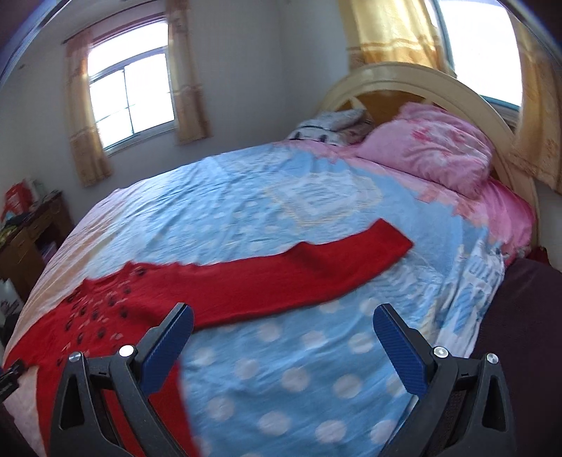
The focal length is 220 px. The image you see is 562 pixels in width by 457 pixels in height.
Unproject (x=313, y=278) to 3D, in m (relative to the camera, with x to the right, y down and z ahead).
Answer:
(0.043, 0.053, 0.312)

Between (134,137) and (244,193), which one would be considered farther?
(134,137)

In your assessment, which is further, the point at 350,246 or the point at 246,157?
the point at 246,157

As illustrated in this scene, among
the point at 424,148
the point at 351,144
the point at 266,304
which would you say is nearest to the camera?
the point at 266,304

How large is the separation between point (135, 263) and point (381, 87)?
4.771 ft

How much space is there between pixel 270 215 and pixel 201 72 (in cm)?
204.6

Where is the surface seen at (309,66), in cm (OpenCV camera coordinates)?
(23.5, -158.7, 146.9)

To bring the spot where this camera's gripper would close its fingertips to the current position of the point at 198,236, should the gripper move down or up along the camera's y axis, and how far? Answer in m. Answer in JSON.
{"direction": "up", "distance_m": 0.050}

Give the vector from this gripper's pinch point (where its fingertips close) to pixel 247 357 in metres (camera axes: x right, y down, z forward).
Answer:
(-0.043, 0.095, 0.092)

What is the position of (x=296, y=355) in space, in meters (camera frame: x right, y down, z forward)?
(0.014, 0.126, 0.218)

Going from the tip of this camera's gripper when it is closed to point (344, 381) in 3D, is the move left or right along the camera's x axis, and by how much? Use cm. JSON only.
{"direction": "right", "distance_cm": 6.2}

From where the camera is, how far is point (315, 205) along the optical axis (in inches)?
20.09

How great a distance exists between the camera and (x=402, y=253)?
32.4 centimetres

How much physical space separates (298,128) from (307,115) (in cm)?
53.4

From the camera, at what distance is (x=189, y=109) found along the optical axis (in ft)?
5.32

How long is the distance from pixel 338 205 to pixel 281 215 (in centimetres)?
14.0

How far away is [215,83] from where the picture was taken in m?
1.63

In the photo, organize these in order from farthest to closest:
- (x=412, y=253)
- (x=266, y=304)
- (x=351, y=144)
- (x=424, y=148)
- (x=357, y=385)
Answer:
(x=351, y=144)
(x=424, y=148)
(x=412, y=253)
(x=266, y=304)
(x=357, y=385)

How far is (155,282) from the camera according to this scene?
338 mm

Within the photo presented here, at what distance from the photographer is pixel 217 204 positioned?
1.951 feet

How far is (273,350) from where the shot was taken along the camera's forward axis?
22.7 cm

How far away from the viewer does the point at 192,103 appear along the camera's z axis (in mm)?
1600

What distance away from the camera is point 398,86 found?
2.791 feet

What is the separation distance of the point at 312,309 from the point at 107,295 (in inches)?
15.37

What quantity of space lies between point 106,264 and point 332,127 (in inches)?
52.08

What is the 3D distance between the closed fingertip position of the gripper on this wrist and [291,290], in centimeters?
17.3

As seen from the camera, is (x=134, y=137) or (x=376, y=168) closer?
(x=376, y=168)
